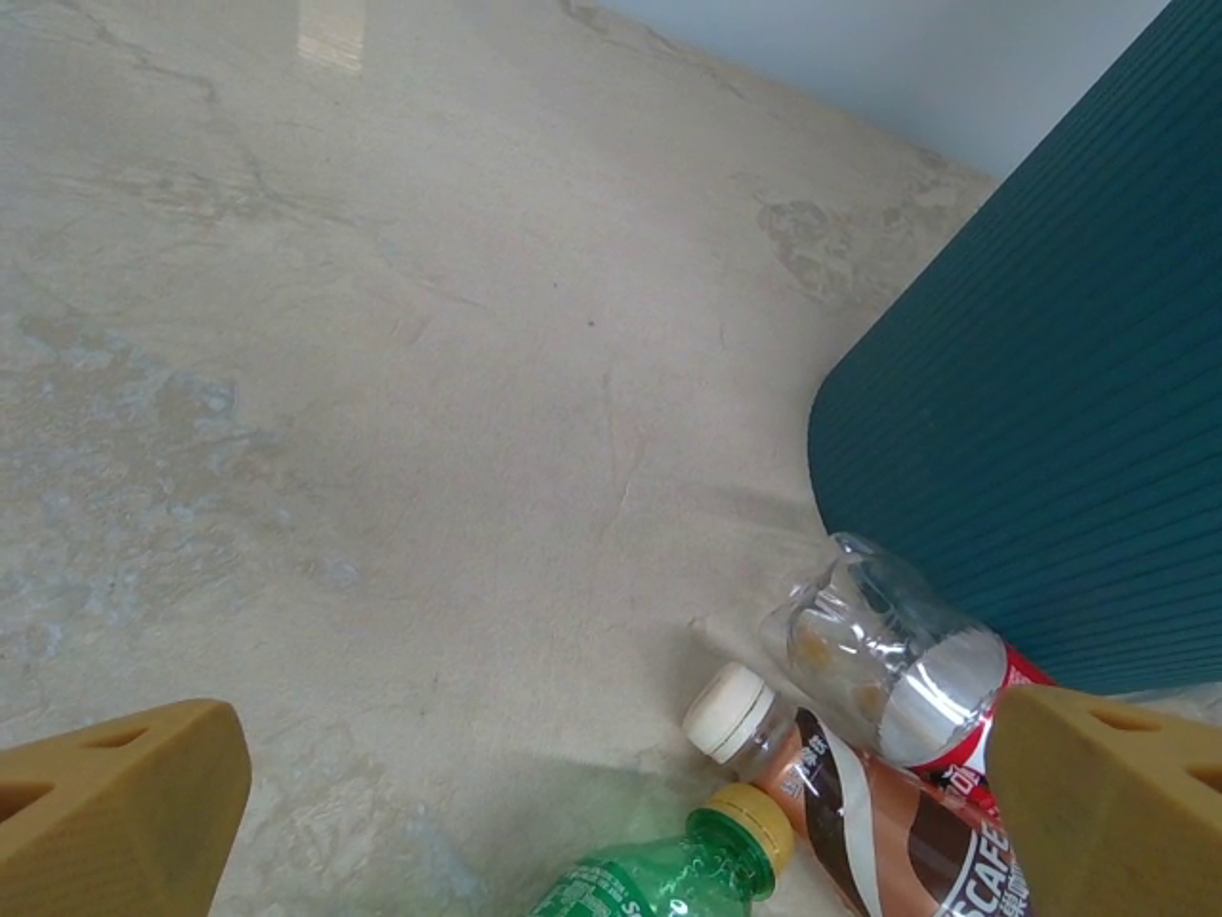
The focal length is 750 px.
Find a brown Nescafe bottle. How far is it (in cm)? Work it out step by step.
Location: (905, 851)
Edge pixels: (826, 868), (889, 765)
Size in pixels = √((889 − 826)² + (868 − 765)²) = 121 px
Actual size ≈ 3.9 cm
Distance = focal length × actual size ÷ size in pixels = 750 × 3.9 ÷ 121 = 24.2 cm
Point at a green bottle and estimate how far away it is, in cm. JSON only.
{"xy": [722, 868], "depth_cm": 21.6}
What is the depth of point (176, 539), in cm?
23.8
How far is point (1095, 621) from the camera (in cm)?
25.6
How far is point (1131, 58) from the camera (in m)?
0.23
